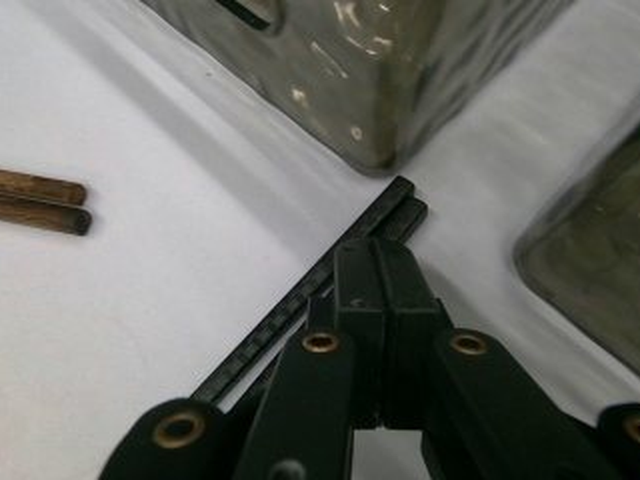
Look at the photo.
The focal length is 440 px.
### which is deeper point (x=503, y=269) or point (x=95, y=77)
point (x=95, y=77)

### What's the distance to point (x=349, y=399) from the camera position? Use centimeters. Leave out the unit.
5.7

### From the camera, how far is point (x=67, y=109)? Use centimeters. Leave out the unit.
13.5

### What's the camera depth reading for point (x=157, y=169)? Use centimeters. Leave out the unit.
12.6

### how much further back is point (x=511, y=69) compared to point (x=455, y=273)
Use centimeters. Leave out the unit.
2.4

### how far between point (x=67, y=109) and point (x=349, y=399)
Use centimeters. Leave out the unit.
13.0

